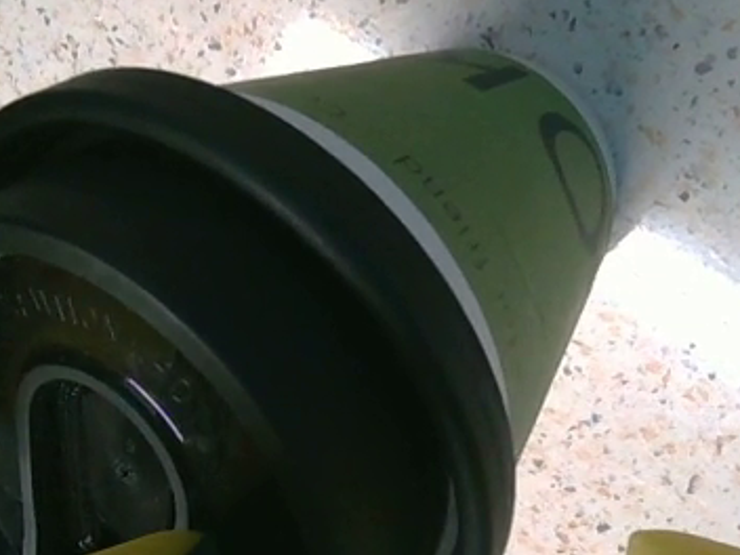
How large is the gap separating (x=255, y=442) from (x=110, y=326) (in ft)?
0.066

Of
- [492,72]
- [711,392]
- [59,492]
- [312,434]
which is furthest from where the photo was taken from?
[711,392]

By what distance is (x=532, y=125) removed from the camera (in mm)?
141

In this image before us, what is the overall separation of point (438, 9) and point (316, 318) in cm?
12.1

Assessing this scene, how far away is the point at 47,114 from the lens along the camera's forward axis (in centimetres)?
9.3

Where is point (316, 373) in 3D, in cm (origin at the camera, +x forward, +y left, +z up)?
(8.1, 0.5, -0.9)

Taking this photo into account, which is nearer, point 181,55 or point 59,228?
point 59,228

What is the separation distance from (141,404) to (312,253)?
0.024 metres

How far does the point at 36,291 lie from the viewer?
91mm

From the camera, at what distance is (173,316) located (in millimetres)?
78

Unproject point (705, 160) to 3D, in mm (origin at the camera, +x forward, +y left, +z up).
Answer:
(167, -69, 24)

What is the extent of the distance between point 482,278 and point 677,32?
0.299 ft

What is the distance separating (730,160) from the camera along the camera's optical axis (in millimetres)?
164

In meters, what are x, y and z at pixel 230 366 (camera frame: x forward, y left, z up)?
(0.077, 0.013, -0.008)

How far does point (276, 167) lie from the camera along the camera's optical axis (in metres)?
0.085

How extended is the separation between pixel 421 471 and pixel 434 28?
0.124 metres

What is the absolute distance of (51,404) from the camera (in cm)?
10.0

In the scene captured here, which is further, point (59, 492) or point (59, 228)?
point (59, 492)

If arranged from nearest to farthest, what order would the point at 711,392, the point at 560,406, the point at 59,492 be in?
1. the point at 59,492
2. the point at 711,392
3. the point at 560,406

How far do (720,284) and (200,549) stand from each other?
13.2cm

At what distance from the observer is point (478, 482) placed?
87 mm

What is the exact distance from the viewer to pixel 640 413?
198mm

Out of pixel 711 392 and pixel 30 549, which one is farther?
pixel 711 392
